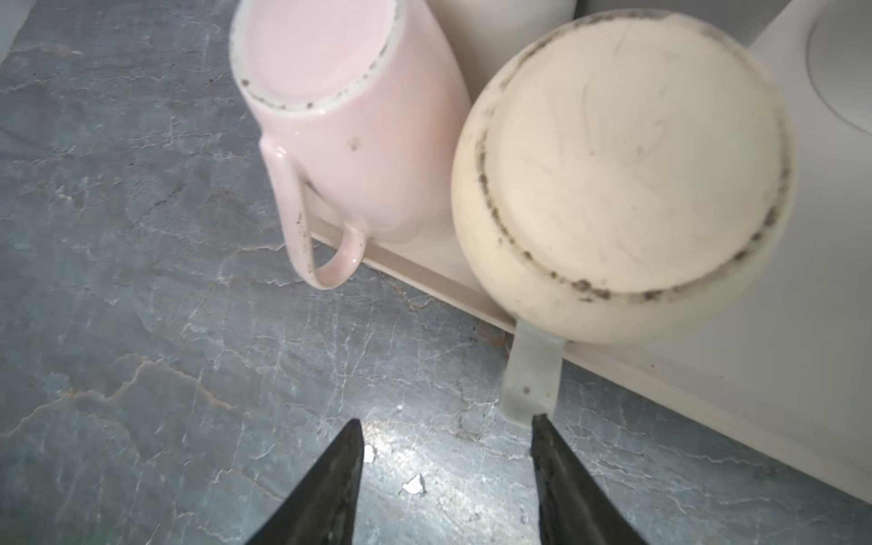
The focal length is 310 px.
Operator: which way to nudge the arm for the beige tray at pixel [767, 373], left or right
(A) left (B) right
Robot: B
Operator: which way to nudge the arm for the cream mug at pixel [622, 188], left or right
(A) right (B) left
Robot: A
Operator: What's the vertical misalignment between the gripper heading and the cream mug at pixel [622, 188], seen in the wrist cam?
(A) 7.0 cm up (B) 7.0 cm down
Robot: A
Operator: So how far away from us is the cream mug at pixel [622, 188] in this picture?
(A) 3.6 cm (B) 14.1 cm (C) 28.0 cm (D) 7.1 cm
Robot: D
